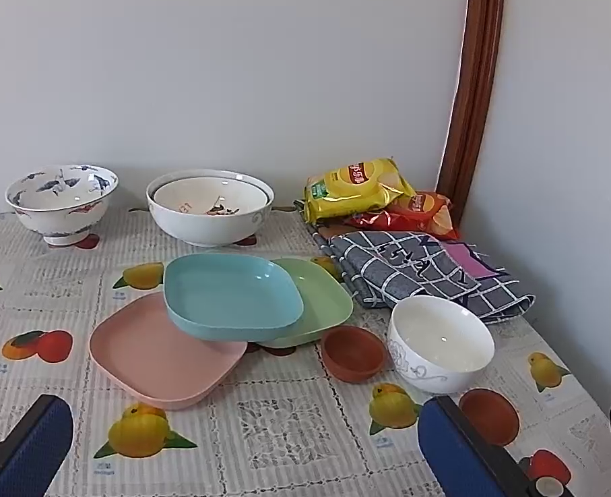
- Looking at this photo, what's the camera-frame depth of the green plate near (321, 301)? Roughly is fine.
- 51 centimetres.
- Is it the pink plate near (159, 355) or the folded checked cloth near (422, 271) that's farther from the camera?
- The folded checked cloth.
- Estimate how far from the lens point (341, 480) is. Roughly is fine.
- 31 centimetres.
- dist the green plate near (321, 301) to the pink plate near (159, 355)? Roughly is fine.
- 21 centimetres.
